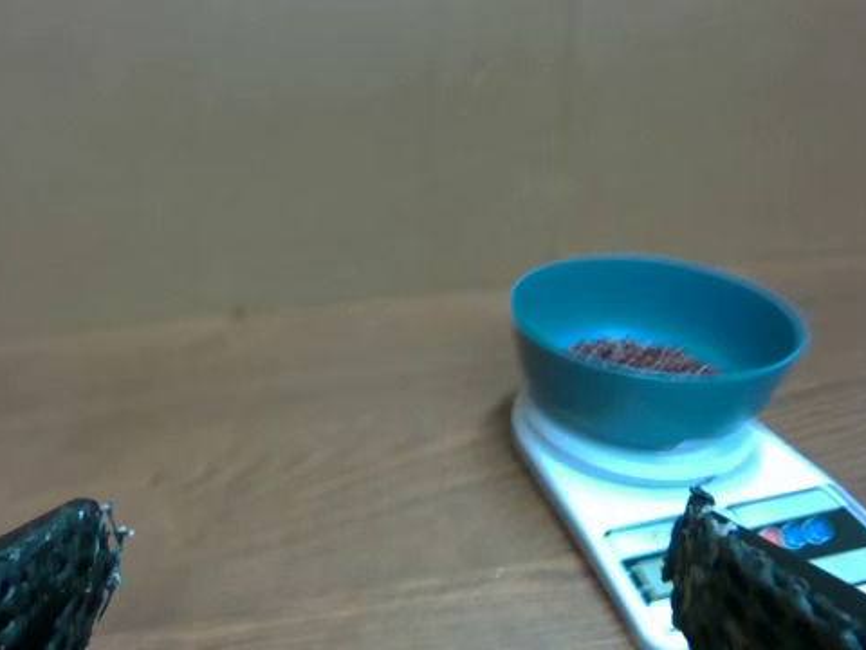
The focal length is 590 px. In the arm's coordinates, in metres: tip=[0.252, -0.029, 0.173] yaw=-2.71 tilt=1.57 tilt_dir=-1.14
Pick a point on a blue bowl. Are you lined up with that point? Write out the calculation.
Blue bowl: pixel (661, 300)
Going straight down, the gripper lands: below the picture
Offset right in the picture: about 0.190 m
Offset up in the picture: about 0.318 m
Picture right, in the arm's axes = (cos(yaw), sin(yaw)) = (cos(-2.71), sin(-2.71)) = (-0.908, -0.418)
Picture up, in the arm's axes = (-sin(yaw), cos(yaw)) = (0.418, -0.908)
Move = offset right * picture right + offset up * picture up = 0.190 * (-0.908, -0.418) + 0.318 * (0.418, -0.908) = (-0.040, -0.368) m
Target = tip + move = (0.252, -0.029) + (-0.040, -0.368) = (0.212, -0.397) m
Length of the move = sqrt((-0.040)^2 + (-0.368)^2) = 0.370 m
Lined up (within 0.02 m)? 0.370 >= 0.02, so no
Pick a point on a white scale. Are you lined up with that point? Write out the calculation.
White scale: pixel (614, 486)
Going straight down, the gripper lands: below the picture
Offset right in the picture: about 0.121 m
Offset up in the picture: about 0.186 m
Picture right, in the arm's axes = (cos(yaw), sin(yaw)) = (cos(-2.71), sin(-2.71)) = (-0.908, -0.418)
Picture up, in the arm's axes = (-sin(yaw), cos(yaw)) = (0.418, -0.908)
Move = offset right * picture right + offset up * picture up = 0.121 * (-0.908, -0.418) + 0.186 * (0.418, -0.908) = (-0.032, -0.219) m
Target = tip + move = (0.252, -0.029) + (-0.032, -0.219) = (0.220, -0.248) m
Length of the move = sqrt((-0.032)^2 + (-0.219)^2) = 0.221 m
Lined up (within 0.02 m)? 0.221 >= 0.02, so no
